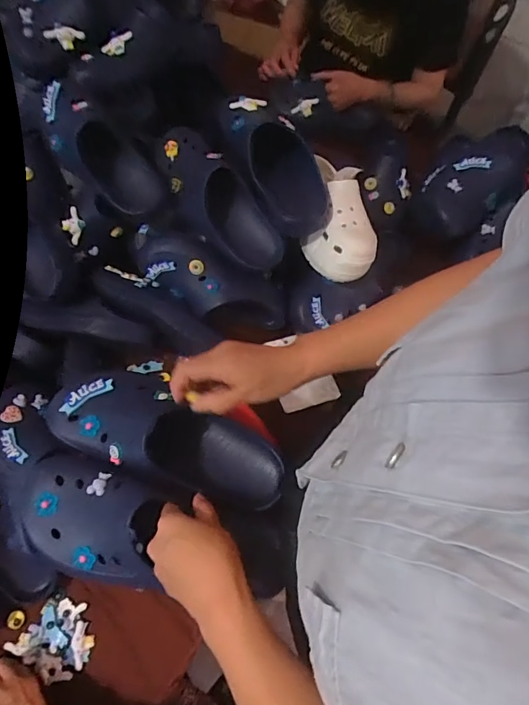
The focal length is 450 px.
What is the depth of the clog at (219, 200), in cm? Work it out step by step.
Edge pixels: (164, 134), (268, 272)
Real size ~ 28.3 cm
Size in pixels = sqrt((268 - 164)**2 + (272 - 134)**2) = 173 px
Depth = focal length * real size / size in pixels = 450 * 28.3 / 173 = 73.6 cm
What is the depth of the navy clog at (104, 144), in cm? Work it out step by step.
Edge pixels: (42, 96), (161, 209)
Real size ~ 26.0 cm
Size in pixels = sqrt((161 - 42)**2 + (209 - 96)**2) = 164 px
Depth = focal length * real size / size in pixels = 450 * 26.0 / 164 = 71.3 cm
